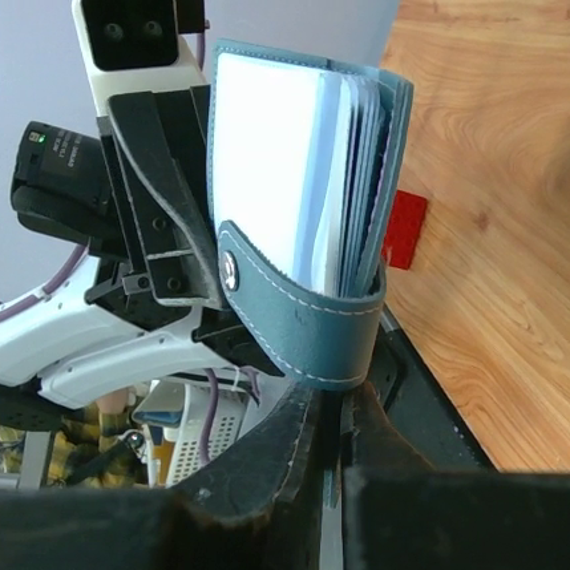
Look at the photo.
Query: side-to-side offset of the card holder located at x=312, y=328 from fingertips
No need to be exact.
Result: left by 4 mm
